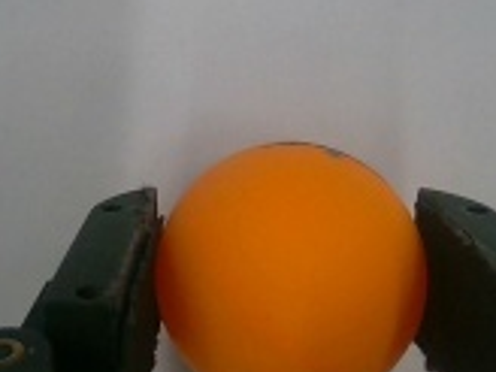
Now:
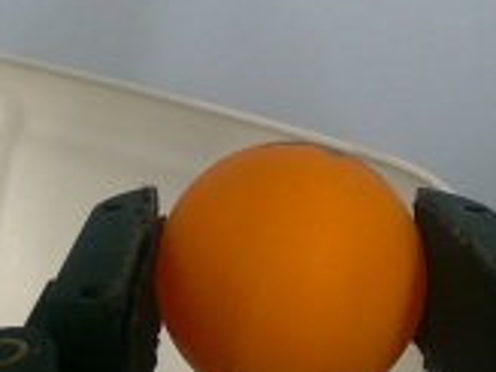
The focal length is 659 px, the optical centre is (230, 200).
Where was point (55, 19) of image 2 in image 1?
out of view
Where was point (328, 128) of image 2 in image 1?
out of view
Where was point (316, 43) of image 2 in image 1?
out of view
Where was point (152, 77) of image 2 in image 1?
out of view
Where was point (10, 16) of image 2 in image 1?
out of view
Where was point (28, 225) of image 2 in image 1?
out of view
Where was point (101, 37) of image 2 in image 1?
out of view
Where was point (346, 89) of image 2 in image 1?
out of view
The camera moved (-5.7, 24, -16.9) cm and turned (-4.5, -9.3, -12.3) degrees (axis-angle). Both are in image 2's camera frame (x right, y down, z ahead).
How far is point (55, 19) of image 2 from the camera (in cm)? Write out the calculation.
In image 1: out of view, so can't triangulate
Depth ≈ 33.3 cm
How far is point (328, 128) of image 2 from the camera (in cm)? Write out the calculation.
In image 1: out of view, so can't triangulate
Depth ≈ 30.9 cm
